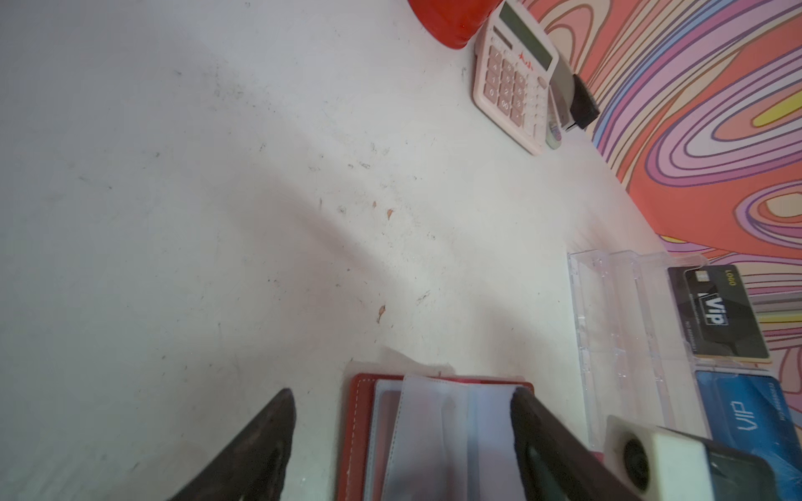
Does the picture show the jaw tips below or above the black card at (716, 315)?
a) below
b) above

a

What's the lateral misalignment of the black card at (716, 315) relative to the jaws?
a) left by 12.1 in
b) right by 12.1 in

b

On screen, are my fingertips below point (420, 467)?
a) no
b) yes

a

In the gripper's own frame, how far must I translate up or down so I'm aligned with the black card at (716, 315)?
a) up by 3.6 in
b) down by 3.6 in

b

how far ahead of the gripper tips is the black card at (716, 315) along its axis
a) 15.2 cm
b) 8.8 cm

a

